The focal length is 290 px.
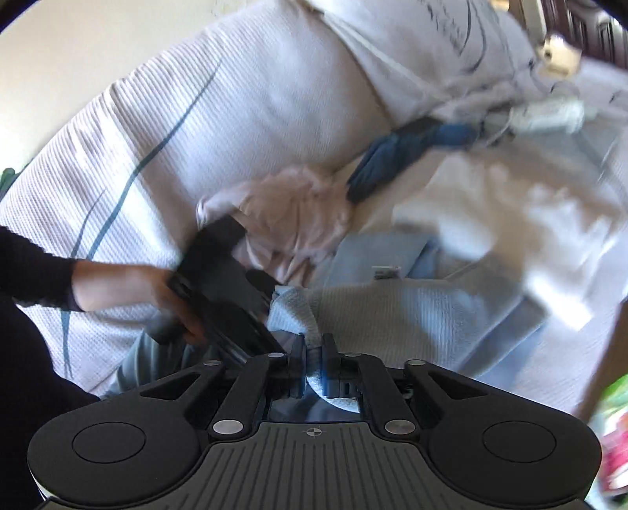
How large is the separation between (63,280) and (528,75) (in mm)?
1518

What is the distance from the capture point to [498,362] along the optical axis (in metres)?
0.262

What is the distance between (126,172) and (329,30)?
0.609 metres

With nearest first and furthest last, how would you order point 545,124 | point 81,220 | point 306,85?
1. point 545,124
2. point 81,220
3. point 306,85

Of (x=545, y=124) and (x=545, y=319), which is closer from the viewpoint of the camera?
(x=545, y=319)

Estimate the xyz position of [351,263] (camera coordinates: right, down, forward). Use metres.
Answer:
(0.050, -0.012, 0.420)

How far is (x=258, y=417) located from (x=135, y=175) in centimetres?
58.8

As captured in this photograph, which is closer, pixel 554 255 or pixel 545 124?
pixel 554 255

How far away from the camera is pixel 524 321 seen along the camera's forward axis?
0.862 feet

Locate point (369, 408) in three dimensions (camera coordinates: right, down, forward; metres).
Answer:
(0.013, 0.033, 0.065)

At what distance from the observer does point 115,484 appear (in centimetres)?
3.2

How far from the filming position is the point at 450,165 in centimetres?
42.0

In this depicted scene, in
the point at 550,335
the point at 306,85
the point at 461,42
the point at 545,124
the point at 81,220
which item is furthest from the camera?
the point at 461,42

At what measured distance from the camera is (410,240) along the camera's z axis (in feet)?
1.269

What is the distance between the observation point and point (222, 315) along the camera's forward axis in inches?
10.32

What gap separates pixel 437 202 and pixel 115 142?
0.610m

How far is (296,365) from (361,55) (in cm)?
78.6

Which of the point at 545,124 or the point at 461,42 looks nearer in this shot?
the point at 545,124

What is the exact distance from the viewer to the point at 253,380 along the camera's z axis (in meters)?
0.079

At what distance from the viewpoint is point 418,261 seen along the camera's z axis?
14.78 inches

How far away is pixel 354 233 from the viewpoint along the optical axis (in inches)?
18.13

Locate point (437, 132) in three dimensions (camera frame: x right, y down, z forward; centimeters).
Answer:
(28.3, -32.6, 58.9)

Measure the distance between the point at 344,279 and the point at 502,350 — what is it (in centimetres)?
23.0
